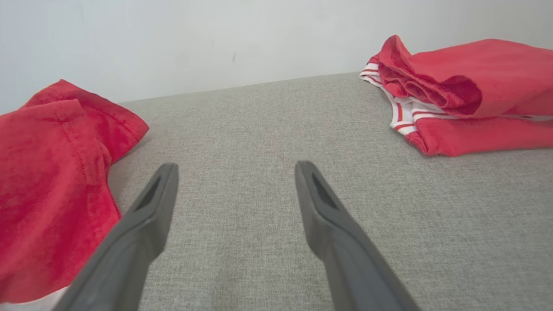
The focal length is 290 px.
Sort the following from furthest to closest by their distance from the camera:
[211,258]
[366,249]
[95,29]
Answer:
[95,29]
[211,258]
[366,249]

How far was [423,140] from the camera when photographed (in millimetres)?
238

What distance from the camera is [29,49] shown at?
1.801ft

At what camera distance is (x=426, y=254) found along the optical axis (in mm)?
172

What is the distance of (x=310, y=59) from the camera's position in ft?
1.870

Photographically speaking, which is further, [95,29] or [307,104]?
[95,29]

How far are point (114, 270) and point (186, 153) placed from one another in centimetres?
21.8

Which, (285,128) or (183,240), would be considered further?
(285,128)

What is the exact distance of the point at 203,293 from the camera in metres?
0.162

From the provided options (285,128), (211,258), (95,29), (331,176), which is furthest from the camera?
(95,29)

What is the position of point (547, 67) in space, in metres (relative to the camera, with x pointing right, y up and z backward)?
(0.206, 0.067, -0.237)

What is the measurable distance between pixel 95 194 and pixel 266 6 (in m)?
0.446

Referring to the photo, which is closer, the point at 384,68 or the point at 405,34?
the point at 384,68

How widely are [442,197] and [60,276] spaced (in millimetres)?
255

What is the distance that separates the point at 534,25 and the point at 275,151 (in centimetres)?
56.9

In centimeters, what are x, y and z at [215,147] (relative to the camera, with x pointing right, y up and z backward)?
(-5.8, 0.8, -27.7)

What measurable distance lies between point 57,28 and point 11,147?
49.0 centimetres

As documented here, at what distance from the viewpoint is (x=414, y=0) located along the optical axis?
20.41 inches

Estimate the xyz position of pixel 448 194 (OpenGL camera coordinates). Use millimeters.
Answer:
(113, -26, -205)

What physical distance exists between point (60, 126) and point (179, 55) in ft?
1.317

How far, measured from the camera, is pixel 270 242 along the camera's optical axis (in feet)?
0.608

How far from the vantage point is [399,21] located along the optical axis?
53.5 centimetres

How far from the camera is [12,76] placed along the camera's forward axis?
0.575 m
